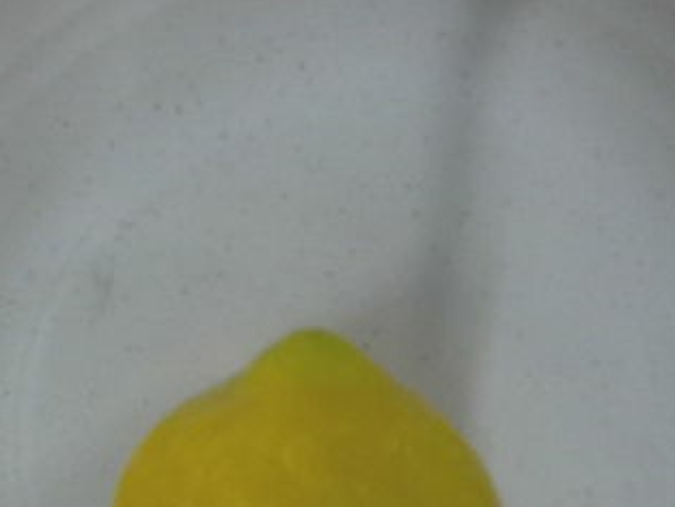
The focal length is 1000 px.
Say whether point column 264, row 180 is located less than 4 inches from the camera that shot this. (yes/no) No.
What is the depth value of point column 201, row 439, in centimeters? Depth: 12.9 centimeters.
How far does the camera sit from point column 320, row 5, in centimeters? 15.3 centimeters.
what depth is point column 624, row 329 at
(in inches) I'd estimate 6.5 inches.
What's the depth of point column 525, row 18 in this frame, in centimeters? It's 15.4 centimeters away.
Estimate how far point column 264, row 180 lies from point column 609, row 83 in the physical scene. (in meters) Around 0.053 meters.
